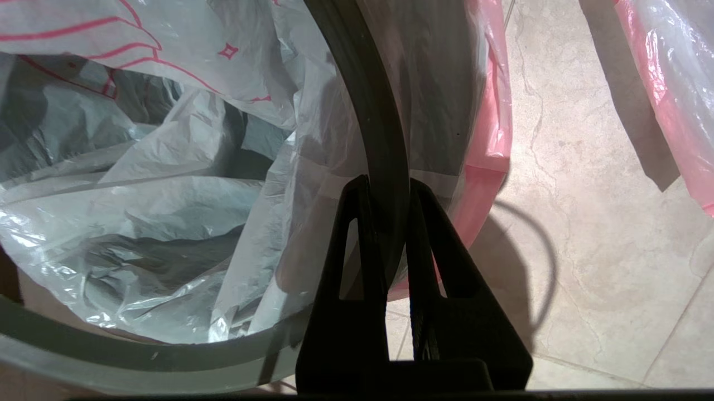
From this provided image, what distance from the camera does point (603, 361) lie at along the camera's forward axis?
0.439 m

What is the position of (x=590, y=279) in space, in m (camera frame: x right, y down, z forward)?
(0.274, 0.094, 0.414)

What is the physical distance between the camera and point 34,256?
0.652 ft

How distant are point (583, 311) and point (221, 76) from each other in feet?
1.524

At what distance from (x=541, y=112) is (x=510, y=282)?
200 millimetres

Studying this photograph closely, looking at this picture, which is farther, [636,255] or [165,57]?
[636,255]

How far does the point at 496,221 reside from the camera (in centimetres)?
41.4

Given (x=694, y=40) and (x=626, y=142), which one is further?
(x=626, y=142)

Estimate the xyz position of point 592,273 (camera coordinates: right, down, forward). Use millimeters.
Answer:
(275, 87, 413)

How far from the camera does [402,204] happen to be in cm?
10.8

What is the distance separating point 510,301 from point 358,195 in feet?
1.309

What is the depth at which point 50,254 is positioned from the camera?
0.663 feet

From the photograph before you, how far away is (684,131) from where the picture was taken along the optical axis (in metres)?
0.284

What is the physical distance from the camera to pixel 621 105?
1.181 feet

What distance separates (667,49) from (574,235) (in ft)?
0.670

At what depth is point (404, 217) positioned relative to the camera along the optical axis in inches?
4.33

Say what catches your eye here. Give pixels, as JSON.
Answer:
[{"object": "hoop", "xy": [368, 111]}, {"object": "bin", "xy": [440, 111]}]

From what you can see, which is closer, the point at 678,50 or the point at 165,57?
the point at 165,57
